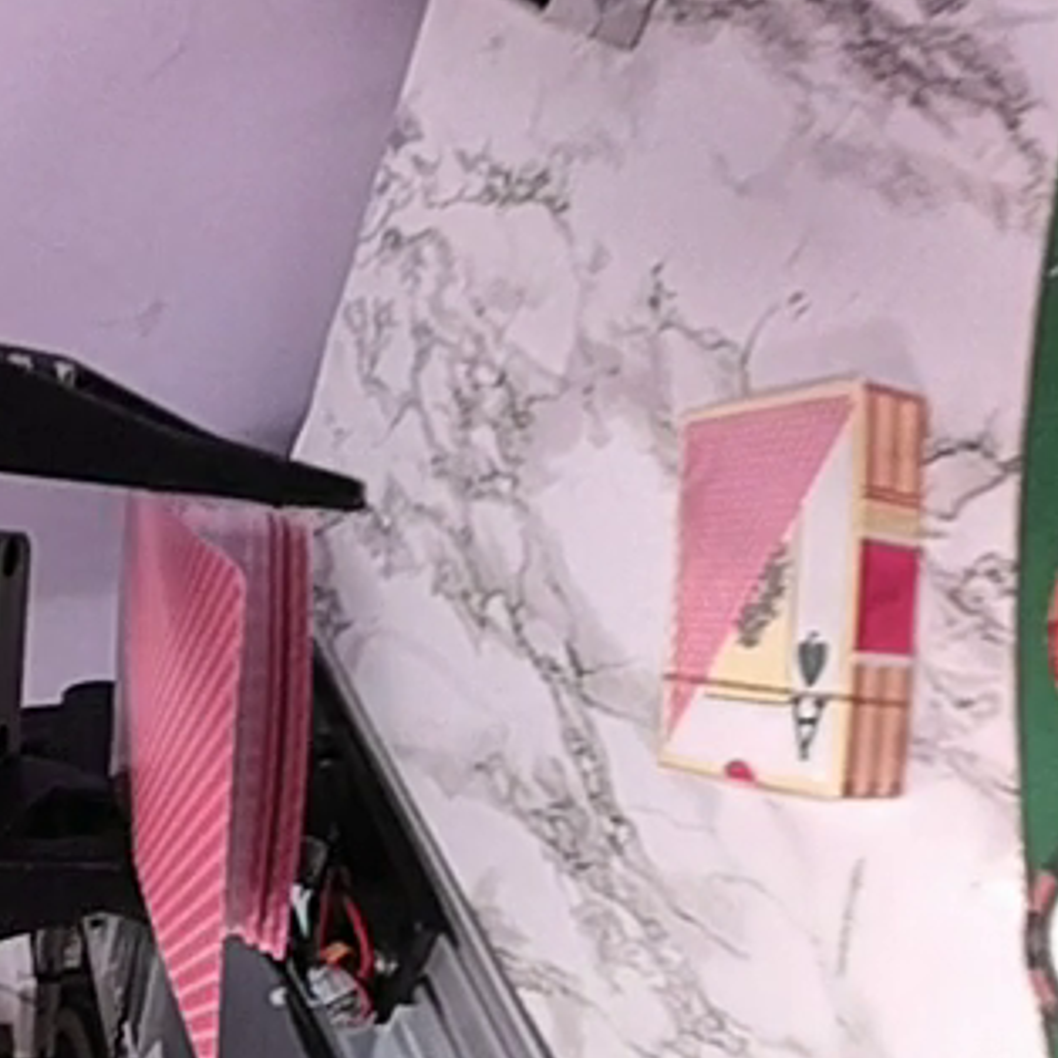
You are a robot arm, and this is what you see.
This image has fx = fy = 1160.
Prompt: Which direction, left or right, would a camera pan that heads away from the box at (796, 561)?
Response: Left

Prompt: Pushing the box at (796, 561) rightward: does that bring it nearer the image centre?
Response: No

